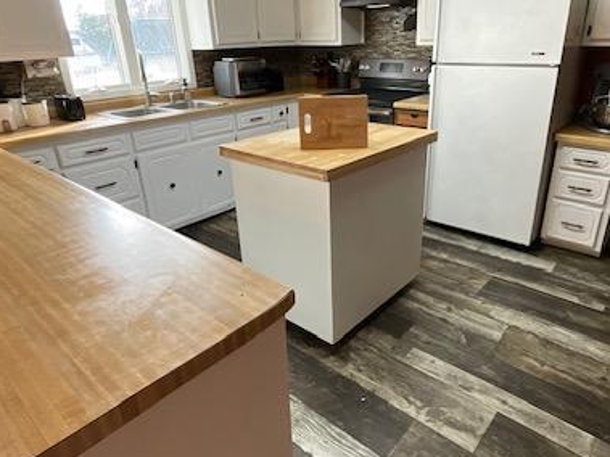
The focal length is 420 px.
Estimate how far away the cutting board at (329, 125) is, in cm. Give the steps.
Edge pixels: (298, 122), (368, 122)
Real size ≈ 29.7 cm
Apparent size = 368 - 298 = 70 px
Depth = focal length × real size / apparent size = 420 × 29.7 / 70 = 178.2 cm
